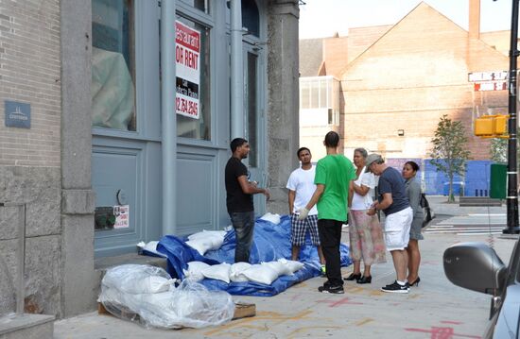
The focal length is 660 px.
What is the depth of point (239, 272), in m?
8.117
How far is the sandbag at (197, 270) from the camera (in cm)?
810.2
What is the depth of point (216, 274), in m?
8.102
